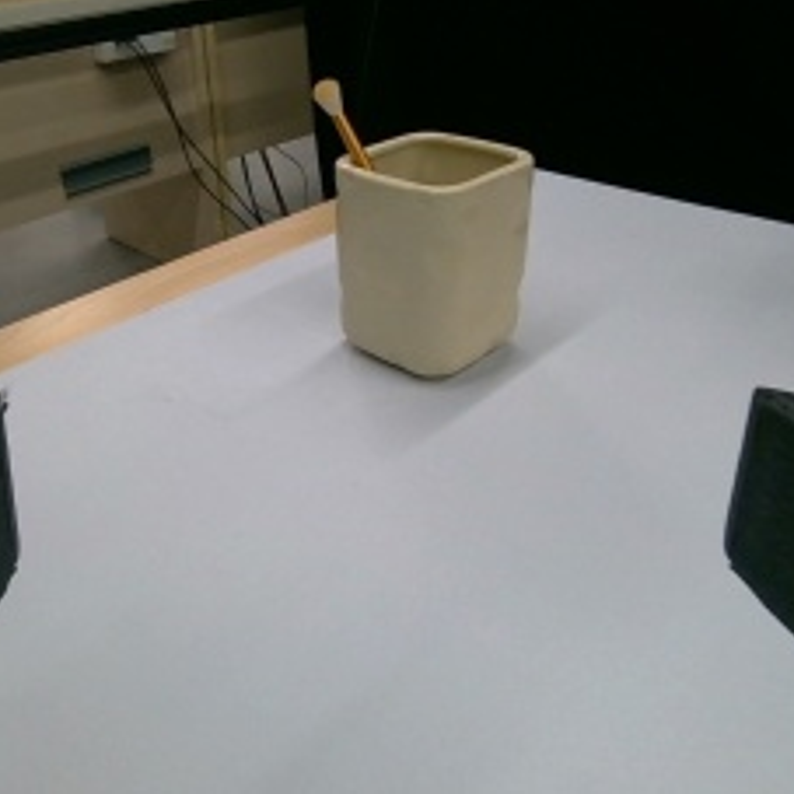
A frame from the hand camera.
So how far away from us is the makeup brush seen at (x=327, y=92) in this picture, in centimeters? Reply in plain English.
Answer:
Measured from the camera, the makeup brush seen at (x=327, y=92) is 37.6 cm away.
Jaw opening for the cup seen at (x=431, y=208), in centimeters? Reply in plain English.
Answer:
The cup seen at (x=431, y=208) is approximately 9.6 cm in width.
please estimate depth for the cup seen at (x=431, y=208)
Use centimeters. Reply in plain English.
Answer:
The cup seen at (x=431, y=208) is at a depth of 34.9 cm.
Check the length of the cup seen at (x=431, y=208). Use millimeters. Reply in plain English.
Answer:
The actual length of the cup seen at (x=431, y=208) is close to 136 mm.
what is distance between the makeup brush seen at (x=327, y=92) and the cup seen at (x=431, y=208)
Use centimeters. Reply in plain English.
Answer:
The straight-line distance between the makeup brush seen at (x=327, y=92) and the cup seen at (x=431, y=208) is 8.3 cm.
